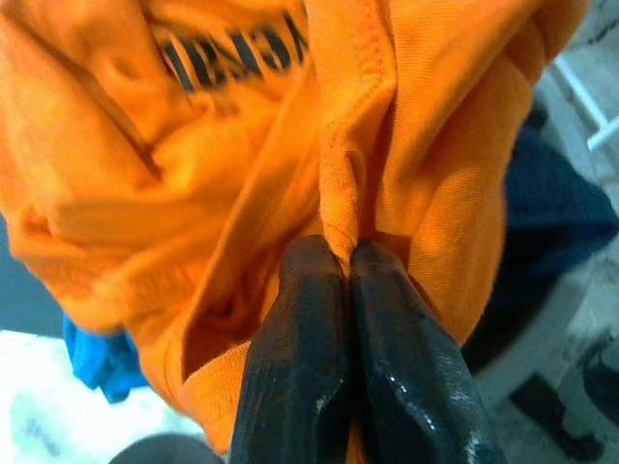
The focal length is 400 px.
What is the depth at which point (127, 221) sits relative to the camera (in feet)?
0.41

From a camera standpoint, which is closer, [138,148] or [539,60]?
[539,60]

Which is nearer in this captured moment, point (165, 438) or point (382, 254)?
point (382, 254)

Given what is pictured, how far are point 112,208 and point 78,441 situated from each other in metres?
0.80

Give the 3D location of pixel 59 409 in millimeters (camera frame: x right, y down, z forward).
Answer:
(-484, 340, 749)

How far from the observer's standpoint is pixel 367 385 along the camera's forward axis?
0.06 m

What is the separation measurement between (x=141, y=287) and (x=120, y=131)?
0.167ft

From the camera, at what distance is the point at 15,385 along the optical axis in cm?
78.2

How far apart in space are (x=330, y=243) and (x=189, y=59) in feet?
0.28

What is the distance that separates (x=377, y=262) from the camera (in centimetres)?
7.8

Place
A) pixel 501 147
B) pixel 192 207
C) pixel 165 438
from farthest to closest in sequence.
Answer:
1. pixel 165 438
2. pixel 192 207
3. pixel 501 147

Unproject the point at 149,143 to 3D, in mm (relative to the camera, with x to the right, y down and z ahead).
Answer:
(-53, -29, 127)

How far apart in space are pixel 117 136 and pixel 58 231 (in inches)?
1.52

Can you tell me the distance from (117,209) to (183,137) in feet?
0.10

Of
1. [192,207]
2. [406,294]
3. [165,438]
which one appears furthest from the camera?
[165,438]

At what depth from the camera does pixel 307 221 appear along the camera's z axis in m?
0.12

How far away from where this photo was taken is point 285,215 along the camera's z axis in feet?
0.38

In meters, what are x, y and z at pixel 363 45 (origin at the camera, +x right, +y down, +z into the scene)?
(0.011, -0.042, 0.088)

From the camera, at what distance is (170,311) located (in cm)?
12.9

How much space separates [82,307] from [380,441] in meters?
0.12

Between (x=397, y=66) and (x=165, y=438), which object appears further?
(x=165, y=438)

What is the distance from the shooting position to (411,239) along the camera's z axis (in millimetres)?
97

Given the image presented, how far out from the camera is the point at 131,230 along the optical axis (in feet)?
0.41
